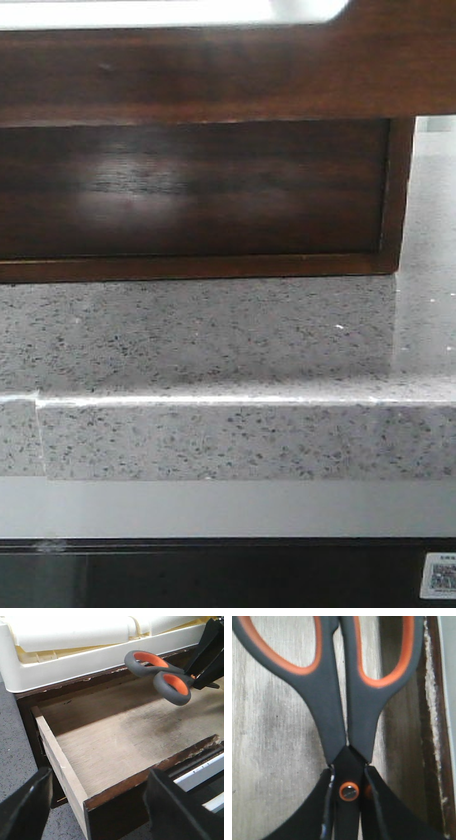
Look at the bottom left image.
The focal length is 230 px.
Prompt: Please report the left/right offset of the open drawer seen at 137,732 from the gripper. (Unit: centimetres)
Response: right 5.7 centimetres

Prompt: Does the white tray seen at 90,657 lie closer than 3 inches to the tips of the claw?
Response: nope

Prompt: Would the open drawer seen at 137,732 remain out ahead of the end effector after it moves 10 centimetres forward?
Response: yep

